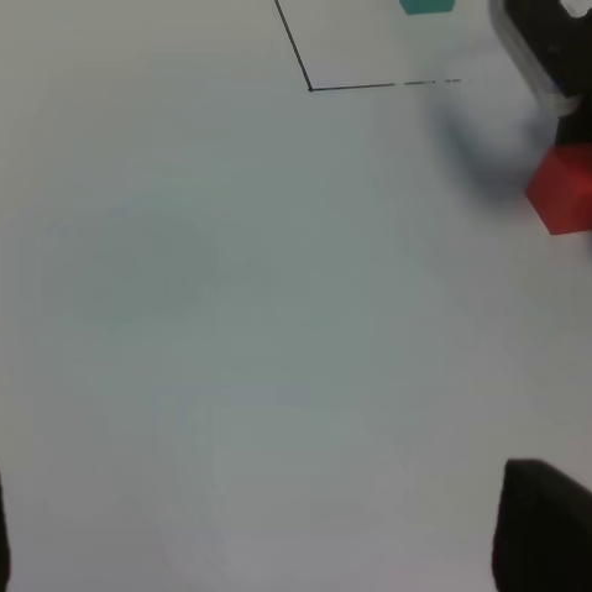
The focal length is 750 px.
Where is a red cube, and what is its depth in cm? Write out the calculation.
Location: (575, 187)
Opposite edges: (576, 145), (576, 232)
Size in pixels = 232 − 145 = 87 px
Real size ≈ 4.4 cm
Depth = focal length × real size ÷ size in pixels = 750 × 4.4 ÷ 87 = 37.9 cm
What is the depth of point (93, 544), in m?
0.280
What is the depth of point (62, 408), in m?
0.309
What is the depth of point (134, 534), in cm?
28.3
